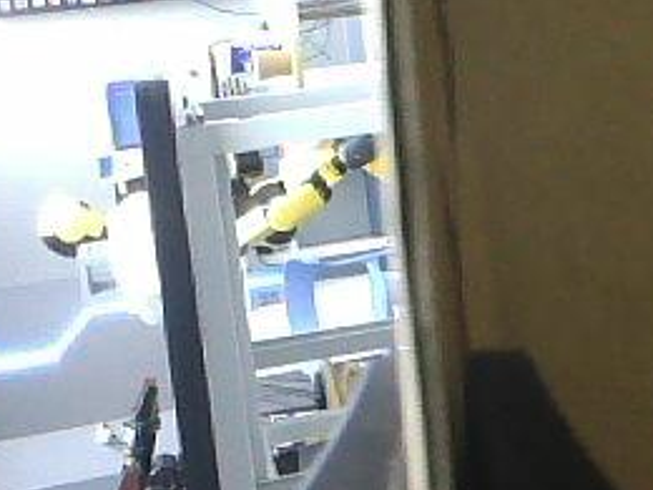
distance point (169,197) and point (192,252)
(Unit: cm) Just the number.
9.0
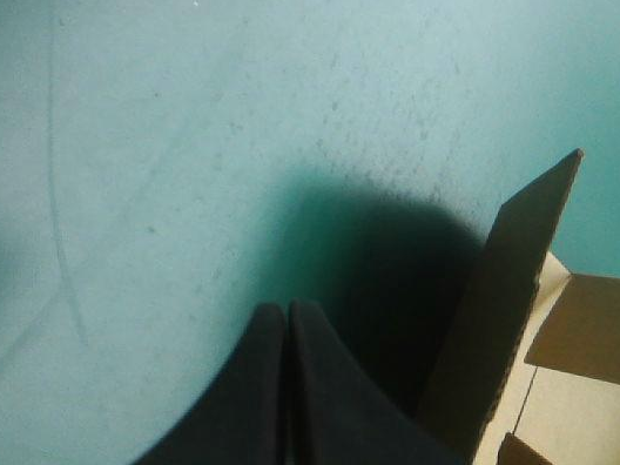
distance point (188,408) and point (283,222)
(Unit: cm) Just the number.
8.9
